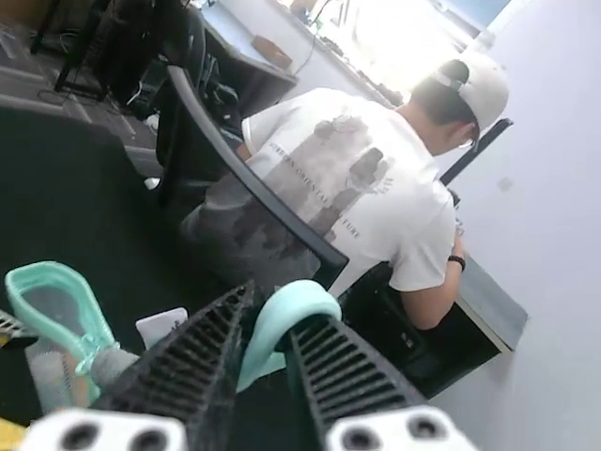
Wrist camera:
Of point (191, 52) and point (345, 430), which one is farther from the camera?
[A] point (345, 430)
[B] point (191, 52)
B

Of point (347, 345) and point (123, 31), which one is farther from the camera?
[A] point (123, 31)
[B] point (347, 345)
A

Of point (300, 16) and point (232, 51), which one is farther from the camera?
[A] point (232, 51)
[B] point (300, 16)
B

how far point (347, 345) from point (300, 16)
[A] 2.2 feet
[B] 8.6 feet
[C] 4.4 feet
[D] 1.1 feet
B

